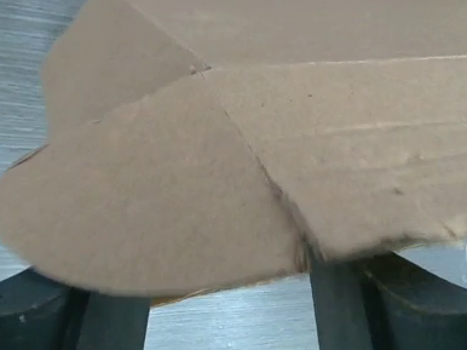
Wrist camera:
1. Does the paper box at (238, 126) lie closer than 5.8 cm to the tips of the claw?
Yes.
